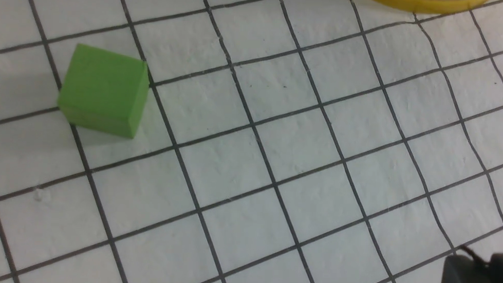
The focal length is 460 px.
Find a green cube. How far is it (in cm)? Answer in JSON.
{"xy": [102, 98], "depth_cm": 23.0}
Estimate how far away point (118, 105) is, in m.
0.231
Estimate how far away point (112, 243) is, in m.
0.247
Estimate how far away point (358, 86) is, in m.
0.328
